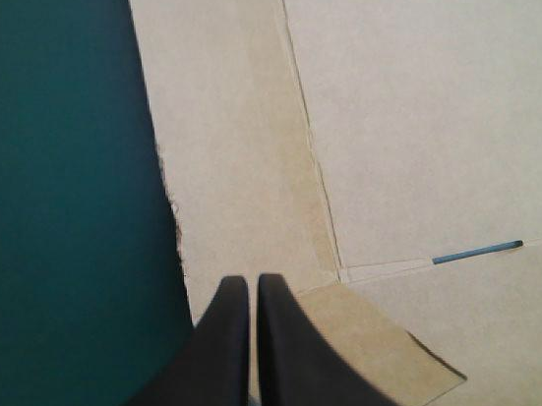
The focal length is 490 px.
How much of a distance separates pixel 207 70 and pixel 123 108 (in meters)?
0.053

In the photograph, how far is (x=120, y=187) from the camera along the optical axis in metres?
0.270

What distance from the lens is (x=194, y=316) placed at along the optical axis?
0.875 feet

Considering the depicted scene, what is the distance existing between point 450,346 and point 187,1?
0.833ft

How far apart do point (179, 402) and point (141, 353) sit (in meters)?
0.213

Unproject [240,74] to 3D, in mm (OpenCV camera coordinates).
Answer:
(-18, -76, 284)

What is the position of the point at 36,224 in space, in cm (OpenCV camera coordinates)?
(-12.6, 1.2, 26.0)

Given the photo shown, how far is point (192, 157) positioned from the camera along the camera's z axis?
0.276m

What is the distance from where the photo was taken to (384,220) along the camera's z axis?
293 mm

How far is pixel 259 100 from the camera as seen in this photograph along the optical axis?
0.285 meters

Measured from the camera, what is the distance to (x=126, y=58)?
0.275 meters

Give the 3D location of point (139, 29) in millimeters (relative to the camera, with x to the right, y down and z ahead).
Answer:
(-77, -101, 277)

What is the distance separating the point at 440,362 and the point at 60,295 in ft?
0.707

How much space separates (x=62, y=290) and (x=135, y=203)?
0.060 metres

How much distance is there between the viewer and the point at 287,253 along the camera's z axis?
28.1 centimetres

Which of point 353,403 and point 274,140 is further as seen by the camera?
point 274,140

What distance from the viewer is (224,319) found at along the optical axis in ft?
0.307

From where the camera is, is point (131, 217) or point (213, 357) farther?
point (131, 217)

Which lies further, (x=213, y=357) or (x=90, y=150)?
(x=90, y=150)

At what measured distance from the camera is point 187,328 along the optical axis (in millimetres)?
271

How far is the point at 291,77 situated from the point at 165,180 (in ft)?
0.318
